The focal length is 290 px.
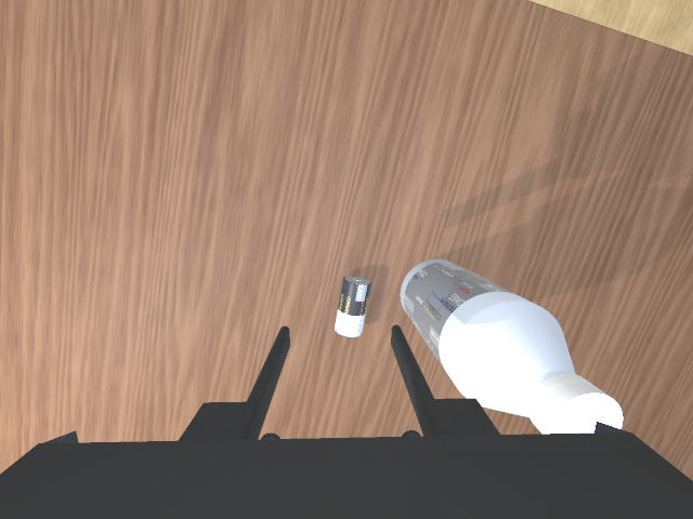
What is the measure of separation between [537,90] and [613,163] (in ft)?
0.332

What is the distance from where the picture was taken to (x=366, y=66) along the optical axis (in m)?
0.240

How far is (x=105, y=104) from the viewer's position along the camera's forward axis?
0.236m

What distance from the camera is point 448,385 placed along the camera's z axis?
304 millimetres

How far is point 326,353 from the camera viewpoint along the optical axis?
0.289 metres

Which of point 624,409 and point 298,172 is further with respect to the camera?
point 624,409

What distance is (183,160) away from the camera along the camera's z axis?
24.7 centimetres

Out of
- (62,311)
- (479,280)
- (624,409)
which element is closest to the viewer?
(479,280)

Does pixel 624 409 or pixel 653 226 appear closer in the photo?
pixel 653 226

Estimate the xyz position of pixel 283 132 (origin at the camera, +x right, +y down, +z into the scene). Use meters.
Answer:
(-0.054, -0.109, 0.247)

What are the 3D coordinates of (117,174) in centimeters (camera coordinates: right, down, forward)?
(-19.5, -7.2, 24.6)

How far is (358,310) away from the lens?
0.839 ft

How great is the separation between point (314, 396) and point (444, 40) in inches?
13.67

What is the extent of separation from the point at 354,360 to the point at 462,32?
308 mm

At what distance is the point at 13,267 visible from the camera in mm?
257

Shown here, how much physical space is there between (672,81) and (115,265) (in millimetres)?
524

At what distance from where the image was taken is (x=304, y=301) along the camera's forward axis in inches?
10.93

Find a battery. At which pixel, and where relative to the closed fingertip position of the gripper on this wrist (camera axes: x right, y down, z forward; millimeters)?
(352, 306), offset (8, -2, 91)

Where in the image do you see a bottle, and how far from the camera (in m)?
(502,349), 0.144 m
